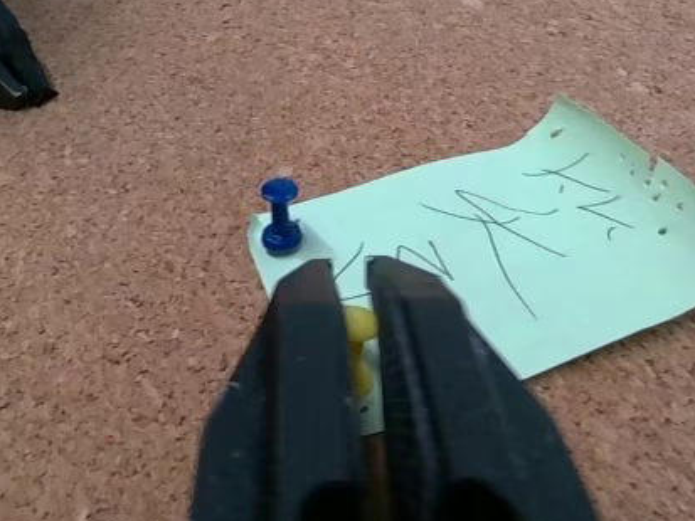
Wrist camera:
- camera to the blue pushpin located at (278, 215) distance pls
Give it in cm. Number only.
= 12.1
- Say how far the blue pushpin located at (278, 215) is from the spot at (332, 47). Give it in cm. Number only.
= 7.4
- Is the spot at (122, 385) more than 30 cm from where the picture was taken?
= No
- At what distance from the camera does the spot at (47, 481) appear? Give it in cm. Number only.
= 9.5
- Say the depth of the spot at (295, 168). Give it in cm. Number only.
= 14.2
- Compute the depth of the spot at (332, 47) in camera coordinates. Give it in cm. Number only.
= 17.5
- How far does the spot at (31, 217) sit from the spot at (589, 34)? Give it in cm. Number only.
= 14.6
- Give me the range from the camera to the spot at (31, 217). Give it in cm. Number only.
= 13.2
